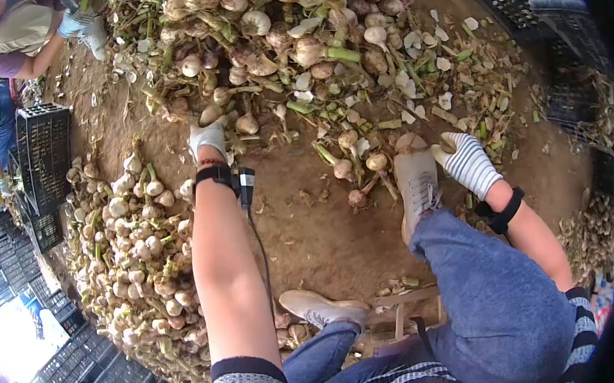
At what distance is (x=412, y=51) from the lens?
376mm

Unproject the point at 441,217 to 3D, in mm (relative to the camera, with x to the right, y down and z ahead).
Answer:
(229, 45, 346)

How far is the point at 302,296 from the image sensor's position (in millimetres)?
579

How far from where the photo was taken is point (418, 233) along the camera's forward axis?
373 millimetres

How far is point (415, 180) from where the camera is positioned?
1.388ft

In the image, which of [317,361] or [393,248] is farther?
[393,248]

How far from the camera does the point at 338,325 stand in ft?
1.651

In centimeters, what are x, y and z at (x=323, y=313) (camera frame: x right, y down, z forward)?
(5.1, 31.6, 54.6)

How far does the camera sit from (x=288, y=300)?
1.909 ft

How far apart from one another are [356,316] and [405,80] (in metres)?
0.567

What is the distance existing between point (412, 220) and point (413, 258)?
0.549 ft

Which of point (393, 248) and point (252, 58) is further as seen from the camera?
point (393, 248)

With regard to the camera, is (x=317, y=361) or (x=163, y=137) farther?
(x=163, y=137)

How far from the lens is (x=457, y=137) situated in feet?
0.998

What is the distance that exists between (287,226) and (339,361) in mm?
348

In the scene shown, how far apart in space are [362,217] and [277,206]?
197 millimetres

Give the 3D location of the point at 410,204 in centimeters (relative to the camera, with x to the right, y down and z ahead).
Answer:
(20.5, 2.7, 42.8)

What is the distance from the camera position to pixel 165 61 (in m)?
0.312

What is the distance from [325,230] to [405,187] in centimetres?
20.6

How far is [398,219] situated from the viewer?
500 millimetres

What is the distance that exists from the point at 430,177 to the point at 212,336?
0.447 meters
